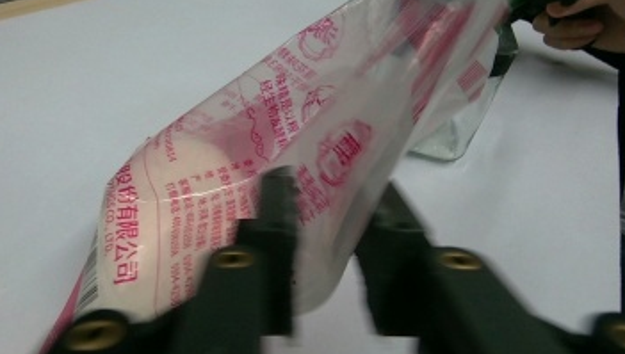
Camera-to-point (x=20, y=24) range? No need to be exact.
13 inches.
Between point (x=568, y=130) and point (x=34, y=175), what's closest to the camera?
Point (x=34, y=175).
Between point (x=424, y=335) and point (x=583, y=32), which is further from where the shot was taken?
Point (x=583, y=32).
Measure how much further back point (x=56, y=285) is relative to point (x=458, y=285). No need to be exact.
4 inches.
